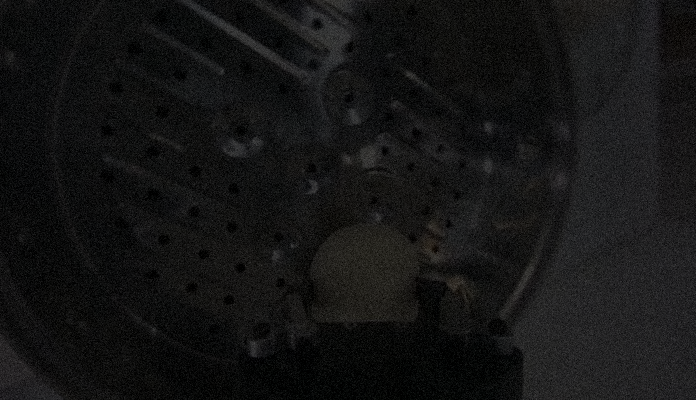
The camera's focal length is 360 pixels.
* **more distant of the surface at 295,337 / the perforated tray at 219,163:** perforated tray at 219,163
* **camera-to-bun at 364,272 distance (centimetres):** 22.6
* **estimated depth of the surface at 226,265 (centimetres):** 23.0
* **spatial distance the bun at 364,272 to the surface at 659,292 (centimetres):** 48.8
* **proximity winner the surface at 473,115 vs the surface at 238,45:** surface at 238,45
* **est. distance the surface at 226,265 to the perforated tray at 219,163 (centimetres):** 6.5
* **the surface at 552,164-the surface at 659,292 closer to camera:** surface at 552,164
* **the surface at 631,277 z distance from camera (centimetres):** 52.3
